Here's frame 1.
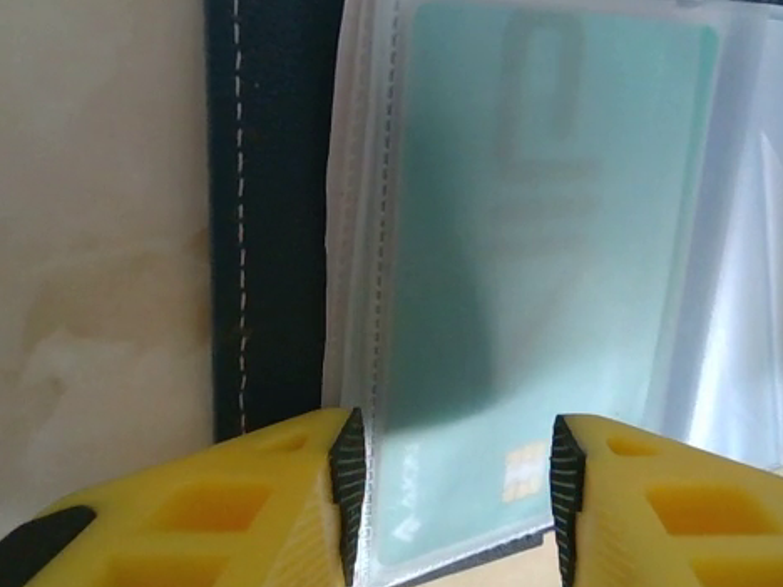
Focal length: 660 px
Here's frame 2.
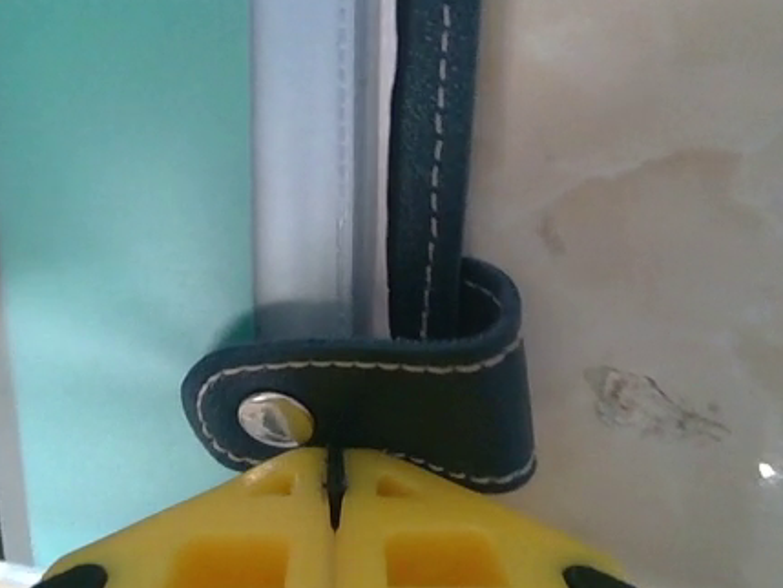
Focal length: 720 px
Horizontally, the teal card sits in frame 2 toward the left.
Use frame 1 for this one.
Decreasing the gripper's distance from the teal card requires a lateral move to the right.
